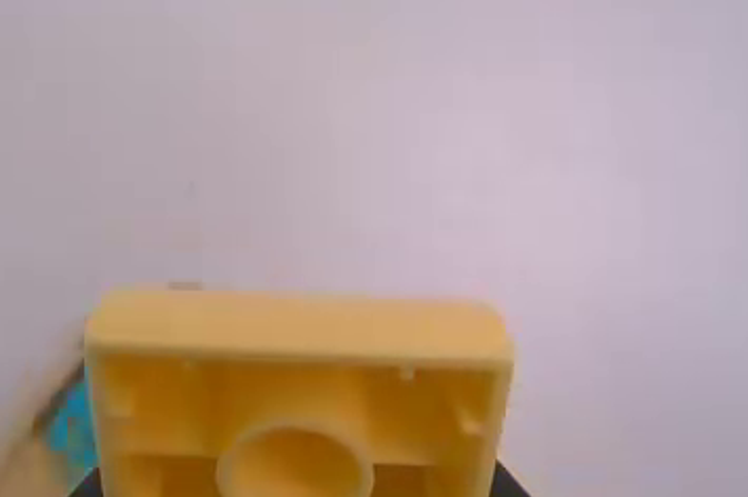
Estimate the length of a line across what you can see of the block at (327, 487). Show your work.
Physical span ≈ 3.1 cm
Endpoints: (104, 487), (489, 487)
Apparent span = 489 - 104 = 385 px
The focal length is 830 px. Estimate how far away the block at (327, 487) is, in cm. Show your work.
Distance from the camera = focal length * physical span / apparent span = 830 * 3.1 / 385 = 6.7 cm
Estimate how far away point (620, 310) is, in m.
0.286
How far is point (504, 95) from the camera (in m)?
0.298
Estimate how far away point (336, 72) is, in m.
0.296
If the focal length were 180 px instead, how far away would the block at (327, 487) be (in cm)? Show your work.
Distance from the camera = focal length * physical span / apparent span = 180 * 3.1 / 385 = 1.4 cm
